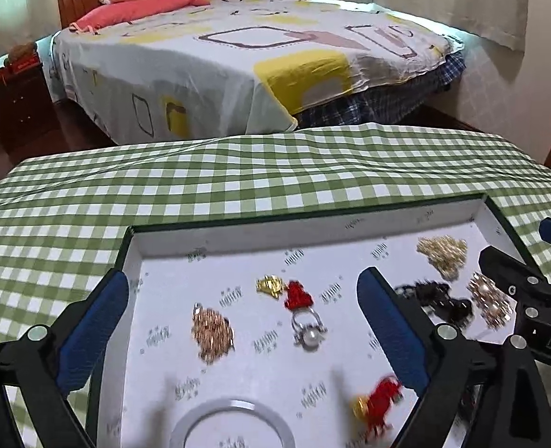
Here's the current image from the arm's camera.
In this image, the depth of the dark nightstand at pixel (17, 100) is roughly 1.13m.
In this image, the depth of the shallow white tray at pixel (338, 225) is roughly 0.23m.
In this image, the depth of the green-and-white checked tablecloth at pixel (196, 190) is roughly 0.28m.
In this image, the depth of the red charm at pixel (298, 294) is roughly 0.20m.
